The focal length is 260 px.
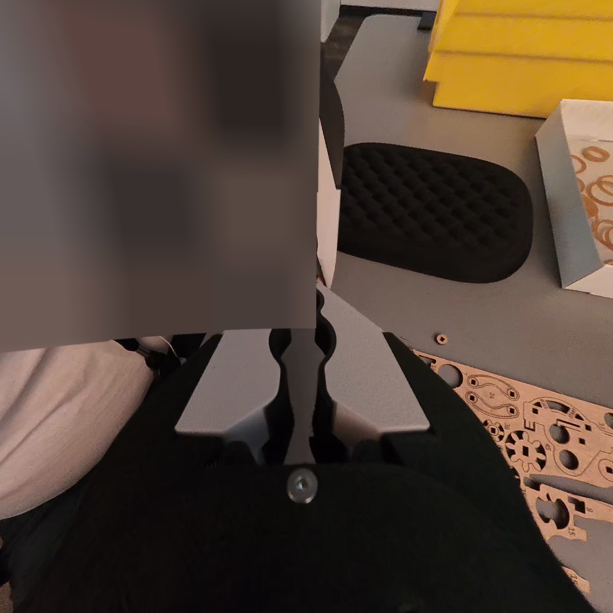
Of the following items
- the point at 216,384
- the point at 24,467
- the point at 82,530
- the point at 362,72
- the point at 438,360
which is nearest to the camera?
the point at 82,530

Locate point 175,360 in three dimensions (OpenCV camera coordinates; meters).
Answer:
(-0.153, 0.064, 0.300)

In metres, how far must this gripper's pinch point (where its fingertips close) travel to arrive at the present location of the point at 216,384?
0.089

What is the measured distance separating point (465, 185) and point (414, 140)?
0.312 feet

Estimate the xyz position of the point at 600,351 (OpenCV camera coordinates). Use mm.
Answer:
(204, 31, 179)

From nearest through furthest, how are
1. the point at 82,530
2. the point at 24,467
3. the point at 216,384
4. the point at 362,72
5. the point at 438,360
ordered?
the point at 82,530, the point at 216,384, the point at 438,360, the point at 24,467, the point at 362,72

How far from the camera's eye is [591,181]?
0.783 feet

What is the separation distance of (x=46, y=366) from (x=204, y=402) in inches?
8.93

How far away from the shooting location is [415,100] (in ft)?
1.003

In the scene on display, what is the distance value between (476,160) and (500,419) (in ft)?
0.720

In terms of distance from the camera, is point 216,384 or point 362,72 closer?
point 216,384

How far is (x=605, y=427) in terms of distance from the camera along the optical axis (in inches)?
6.20

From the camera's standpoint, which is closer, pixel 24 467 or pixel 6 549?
pixel 24 467

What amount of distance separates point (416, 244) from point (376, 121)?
0.187m

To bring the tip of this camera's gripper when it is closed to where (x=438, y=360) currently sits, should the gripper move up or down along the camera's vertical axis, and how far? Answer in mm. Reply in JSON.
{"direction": "down", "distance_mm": 51}

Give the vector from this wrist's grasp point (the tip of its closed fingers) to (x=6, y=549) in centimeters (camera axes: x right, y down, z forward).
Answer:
(-30.7, 26.3, 11.1)

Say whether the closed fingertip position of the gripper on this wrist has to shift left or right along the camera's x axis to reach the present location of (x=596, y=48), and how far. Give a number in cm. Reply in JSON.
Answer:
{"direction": "right", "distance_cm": 25.0}

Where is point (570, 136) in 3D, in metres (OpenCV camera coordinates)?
(0.267, -0.172, 0.260)

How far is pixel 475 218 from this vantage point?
209 millimetres

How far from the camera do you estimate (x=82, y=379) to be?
0.226 metres

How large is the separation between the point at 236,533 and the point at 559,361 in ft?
0.753

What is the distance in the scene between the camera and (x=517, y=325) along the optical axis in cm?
19.0

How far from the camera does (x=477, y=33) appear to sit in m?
0.231

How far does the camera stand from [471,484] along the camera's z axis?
5.4cm

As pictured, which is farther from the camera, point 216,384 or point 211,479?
point 216,384

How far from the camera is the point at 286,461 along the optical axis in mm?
162

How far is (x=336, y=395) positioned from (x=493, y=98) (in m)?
0.370
